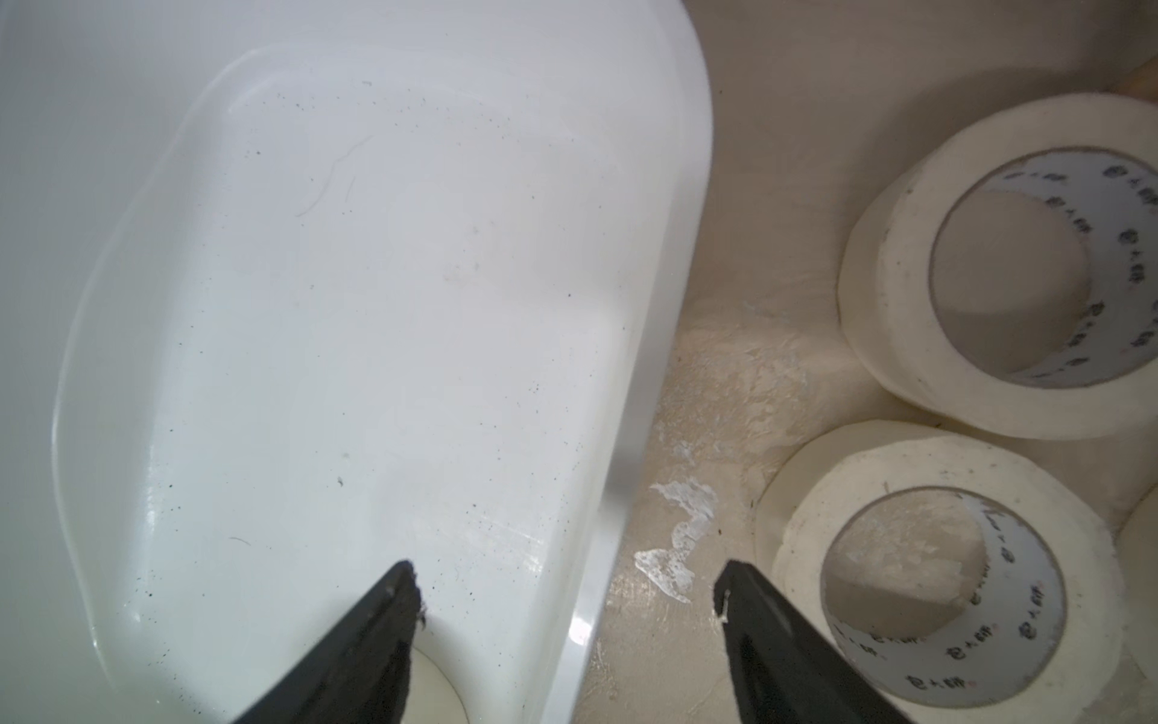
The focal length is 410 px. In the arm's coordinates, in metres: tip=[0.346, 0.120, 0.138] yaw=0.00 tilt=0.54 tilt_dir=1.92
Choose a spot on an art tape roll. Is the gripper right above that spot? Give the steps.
Art tape roll: at (1023, 659)
Going straight down, the gripper lands at: (595, 536)
Offset right in the image ≈ 0.157 m
Offset up in the image ≈ -0.053 m
Image right, in the arm's axes = (cos(yaw), sin(yaw)) = (cos(0.00), sin(0.00)) = (1.000, 0.000)
Image up, in the arm's axes = (-sin(yaw), cos(yaw)) = (0.000, 1.000)
Move = offset right × image right + offset up × image up = 0.157 × (1.000, 0.000) + (-0.053) × (0.000, 1.000) = (0.157, -0.053) m
Goal = tip + move = (0.346, 0.120) + (0.157, -0.053) = (0.503, 0.067) m
Length of the move = √(0.157² + (-0.053)²) = 0.166 m
Lined up (within 0.02 m)? 0.166 ≥ 0.02, so no
